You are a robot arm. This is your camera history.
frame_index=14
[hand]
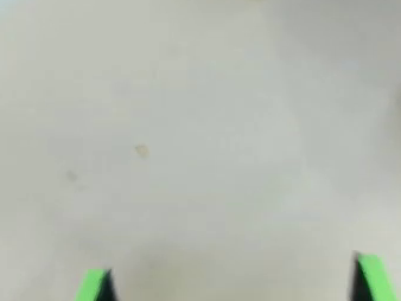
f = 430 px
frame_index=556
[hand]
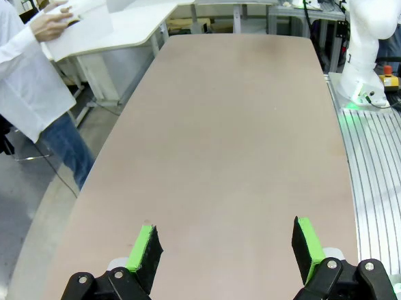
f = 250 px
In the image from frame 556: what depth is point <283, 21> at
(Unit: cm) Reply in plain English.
The camera is 263.1cm from point <283, 21>.
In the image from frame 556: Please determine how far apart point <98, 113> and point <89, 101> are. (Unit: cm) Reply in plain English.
approx 21.2cm
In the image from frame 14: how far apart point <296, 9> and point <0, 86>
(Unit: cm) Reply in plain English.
They're about 25.8cm apart.
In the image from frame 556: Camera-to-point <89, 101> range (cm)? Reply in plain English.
Around 228.3cm.
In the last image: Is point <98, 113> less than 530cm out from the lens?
yes
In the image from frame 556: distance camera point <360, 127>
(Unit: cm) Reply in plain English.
The camera is 73.6cm from point <360, 127>.
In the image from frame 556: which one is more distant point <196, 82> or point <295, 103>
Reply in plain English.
point <196, 82>
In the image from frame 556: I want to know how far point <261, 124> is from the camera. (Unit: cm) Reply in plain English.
I'd say 60.0cm.
